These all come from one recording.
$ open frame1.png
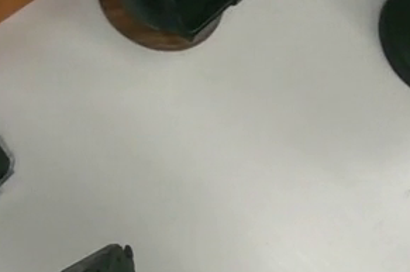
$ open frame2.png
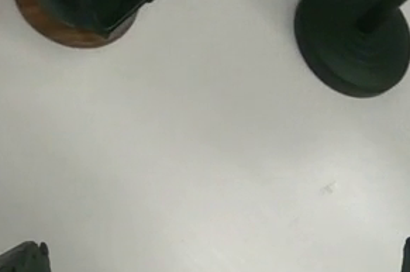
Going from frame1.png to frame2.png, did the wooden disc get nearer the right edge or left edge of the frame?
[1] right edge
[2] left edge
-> [2] left edge
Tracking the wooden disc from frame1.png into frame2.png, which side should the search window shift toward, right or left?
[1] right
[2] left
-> [2] left
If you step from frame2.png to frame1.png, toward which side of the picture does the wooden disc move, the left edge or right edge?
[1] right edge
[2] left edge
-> [1] right edge
